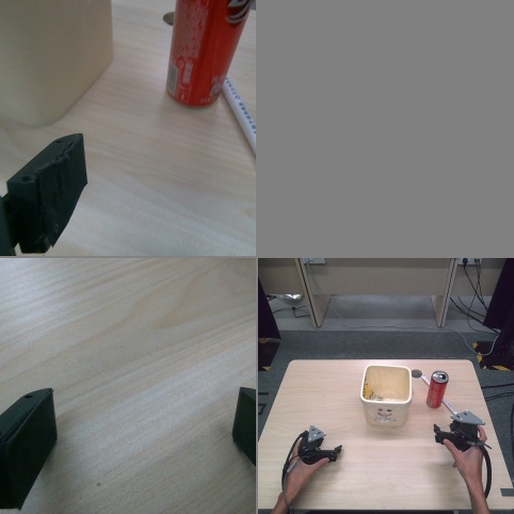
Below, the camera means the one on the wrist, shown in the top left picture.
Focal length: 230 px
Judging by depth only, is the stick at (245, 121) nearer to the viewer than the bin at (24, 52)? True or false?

False

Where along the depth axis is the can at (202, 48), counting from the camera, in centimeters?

~17.8 centimeters

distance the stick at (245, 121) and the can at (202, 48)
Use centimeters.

~8.1 centimeters

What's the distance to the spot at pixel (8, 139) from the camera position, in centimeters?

~21.5 centimeters

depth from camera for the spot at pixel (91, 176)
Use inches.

~7.5 inches

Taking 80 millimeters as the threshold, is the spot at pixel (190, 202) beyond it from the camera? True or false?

True

